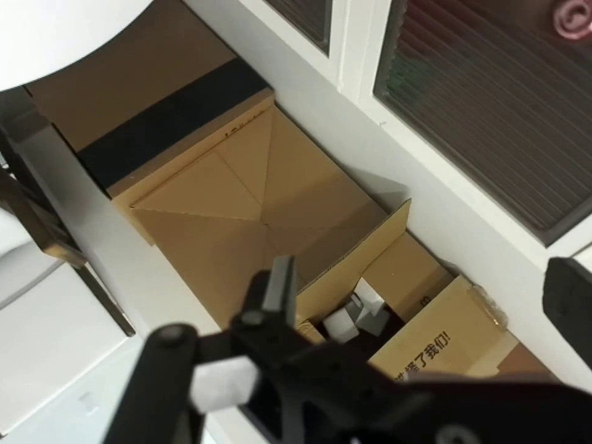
<question>Between the point at (274, 141) and the dark ribbed door panel at (493, 117), what's the distance?</question>
<answer>110.5cm.</answer>
<question>The point at (513, 46) nearer to the lens than the dark ribbed door panel at (493, 117)? (Y/N)</question>
<answer>Y.</answer>
<question>i need the depth for the point at (483, 47)</question>
<answer>30.0cm.</answer>
<question>Can you tell me which is farther away, the point at (582, 180) or the point at (163, 87)?</question>
<answer>The point at (163, 87).</answer>
<question>As seen in the photo, which lies farther from the camera: the point at (414, 347) or the point at (274, 141)?</question>
<answer>The point at (274, 141).</answer>
<question>Find the depth of the point at (74, 220).</question>
<answer>159.6cm.</answer>
<question>Estimate how far the point at (483, 47) lies from the point at (582, 180) in the physical scene.</question>
<answer>11.4cm.</answer>
